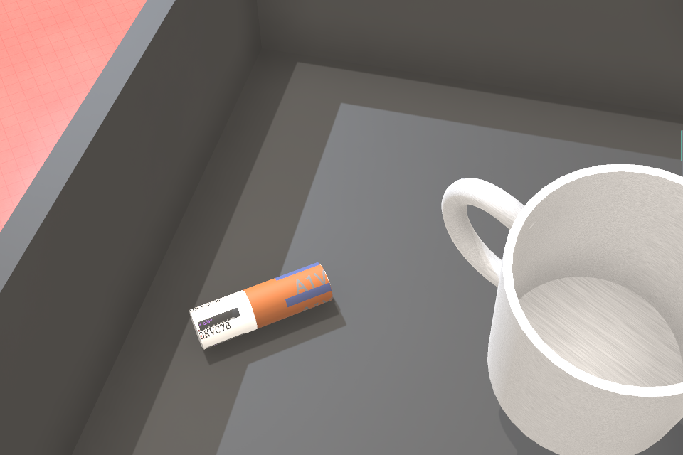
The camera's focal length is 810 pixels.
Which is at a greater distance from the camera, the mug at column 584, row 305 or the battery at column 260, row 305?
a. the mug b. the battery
b. the battery
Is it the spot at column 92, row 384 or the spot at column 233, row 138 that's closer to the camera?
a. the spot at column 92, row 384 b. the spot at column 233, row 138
a. the spot at column 92, row 384
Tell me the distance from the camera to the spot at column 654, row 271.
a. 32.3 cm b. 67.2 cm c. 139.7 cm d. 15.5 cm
a. 32.3 cm
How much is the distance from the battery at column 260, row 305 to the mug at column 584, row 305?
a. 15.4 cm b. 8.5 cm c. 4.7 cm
a. 15.4 cm
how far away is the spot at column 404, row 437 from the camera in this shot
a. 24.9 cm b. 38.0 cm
b. 38.0 cm
